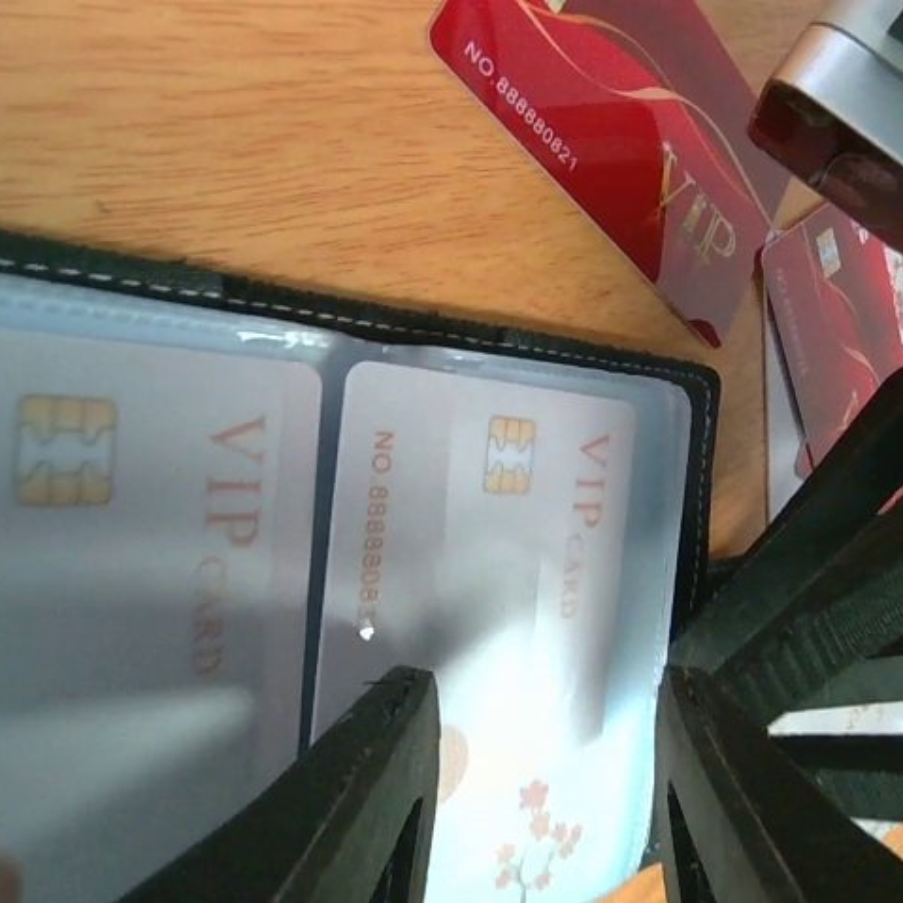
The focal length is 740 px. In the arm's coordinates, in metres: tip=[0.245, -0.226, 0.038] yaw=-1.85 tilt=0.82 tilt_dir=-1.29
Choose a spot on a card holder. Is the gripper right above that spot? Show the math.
Card holder: at (240, 498)
Where the gripper would land: (456, 665)
Offset right in the image ~ -0.032 m
Offset up in the image ~ 0.027 m
Image right, in the arm's axes = (cos(yaw), sin(yaw)) = (cos(-1.85), sin(-1.85)) = (-0.276, -0.961)
Image up, in the arm's axes = (-sin(yaw), cos(yaw)) = (0.961, -0.276)
Move = offset right * image right + offset up * image up = -0.032 * (-0.276, -0.961) + 0.027 * (0.961, -0.276) = (0.035, 0.023) m
New position = tip + move = (0.245, -0.226) + (0.035, 0.023) = (0.280, -0.203) m
Distance to move = sqrt(0.035**2 + 0.023**2) = 0.042 m
Lined up (within 0.02 m)? 0.042 >= 0.02, so no
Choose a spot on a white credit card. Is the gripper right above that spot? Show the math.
White credit card: at (479, 517)
Where the gripper would land: (456, 665)
Offset right in the image ~ 0.003 m
Offset up in the image ~ 0.022 m
Image right, in the arm's axes = (cos(yaw), sin(yaw)) = (cos(-1.85), sin(-1.85)) = (-0.276, -0.961)
Image up, in the arm's axes = (-sin(yaw), cos(yaw)) = (0.961, -0.276)
Move = offset right * image right + offset up * image up = 0.003 * (-0.276, -0.961) + 0.022 * (0.961, -0.276) = (0.020, -0.009) m
New position = tip + move = (0.245, -0.226) + (0.020, -0.009) = (0.265, -0.235) m
Distance to move = sqrt(0.020**2 + (-0.009)**2) = 0.022 m
Lined up (within 0.02 m)? 0.022 >= 0.02, so no
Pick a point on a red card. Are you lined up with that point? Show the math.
Red card: at (626, 98)
Where the gripper would land: (456, 665)
Offset right in the image ~ 0.040 m
Offset up in the image ~ 0.096 m
Image right, in the arm's axes = (cos(yaw), sin(yaw)) = (cos(-1.85), sin(-1.85)) = (-0.276, -0.961)
Image up, in the arm's axes = (-sin(yaw), cos(yaw)) = (0.961, -0.276)
Move = offset right * image right + offset up * image up = 0.040 * (-0.276, -0.961) + 0.096 * (0.961, -0.276) = (0.081, -0.065) m
New position = tip + move = (0.245, -0.226) + (0.081, -0.065) = (0.326, -0.291) m
Distance to move = sqrt(0.081**2 + (-0.065)**2) = 0.104 m
Lined up (within 0.02 m)? 0.104 >= 0.02, so no
